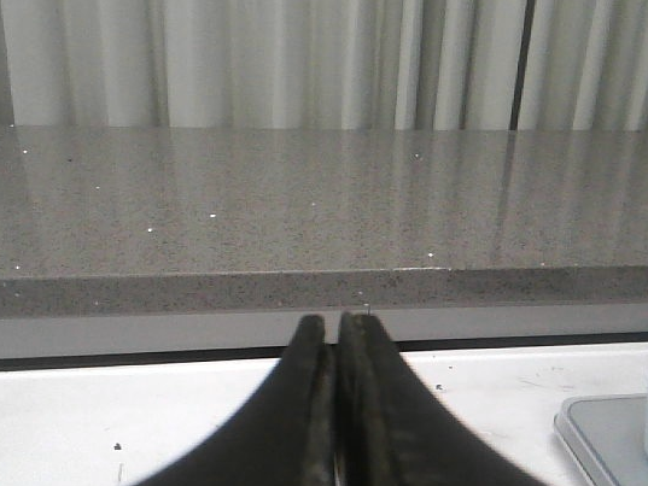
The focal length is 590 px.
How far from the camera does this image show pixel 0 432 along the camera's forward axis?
49.8cm

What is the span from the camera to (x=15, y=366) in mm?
579

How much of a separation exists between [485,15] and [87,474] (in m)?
1.016

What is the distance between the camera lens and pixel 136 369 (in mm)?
577

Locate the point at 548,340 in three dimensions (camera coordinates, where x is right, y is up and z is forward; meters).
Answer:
(0.238, -0.103, 0.626)

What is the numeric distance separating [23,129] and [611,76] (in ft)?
3.706

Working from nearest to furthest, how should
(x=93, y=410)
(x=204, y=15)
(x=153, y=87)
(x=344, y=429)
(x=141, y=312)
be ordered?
(x=344, y=429) → (x=93, y=410) → (x=141, y=312) → (x=204, y=15) → (x=153, y=87)

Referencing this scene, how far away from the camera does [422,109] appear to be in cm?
118.5

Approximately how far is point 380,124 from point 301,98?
0.170 m

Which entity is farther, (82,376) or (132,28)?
(132,28)

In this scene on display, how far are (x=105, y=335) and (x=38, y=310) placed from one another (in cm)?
6.3

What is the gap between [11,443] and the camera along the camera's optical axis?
1.596ft

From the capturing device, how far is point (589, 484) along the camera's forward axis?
423 mm

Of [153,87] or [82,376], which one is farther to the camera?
[153,87]

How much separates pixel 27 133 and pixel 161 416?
0.744m

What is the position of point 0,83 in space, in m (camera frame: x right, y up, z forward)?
(-0.600, 0.297, 1.120)

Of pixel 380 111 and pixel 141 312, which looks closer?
pixel 141 312

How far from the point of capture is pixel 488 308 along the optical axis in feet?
1.968

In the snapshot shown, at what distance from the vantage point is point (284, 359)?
10.0cm

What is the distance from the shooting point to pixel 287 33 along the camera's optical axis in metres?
1.073

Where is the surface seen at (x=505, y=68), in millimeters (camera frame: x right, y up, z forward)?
(353, 341, 1138)

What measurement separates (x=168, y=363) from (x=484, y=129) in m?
0.840

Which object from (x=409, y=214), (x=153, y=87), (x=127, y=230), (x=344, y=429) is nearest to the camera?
(x=344, y=429)
